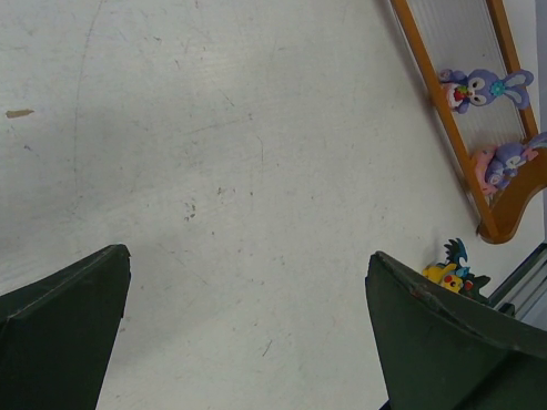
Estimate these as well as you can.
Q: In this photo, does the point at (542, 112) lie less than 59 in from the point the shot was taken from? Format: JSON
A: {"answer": true}
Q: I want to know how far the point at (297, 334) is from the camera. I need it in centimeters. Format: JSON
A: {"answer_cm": 35.6}
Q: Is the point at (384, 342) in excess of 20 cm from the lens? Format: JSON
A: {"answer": false}
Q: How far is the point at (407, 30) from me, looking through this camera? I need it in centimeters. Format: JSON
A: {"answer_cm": 39.6}
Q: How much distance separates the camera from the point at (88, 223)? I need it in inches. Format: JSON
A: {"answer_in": 9.3}
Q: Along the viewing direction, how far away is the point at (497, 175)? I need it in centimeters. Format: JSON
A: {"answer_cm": 51.1}
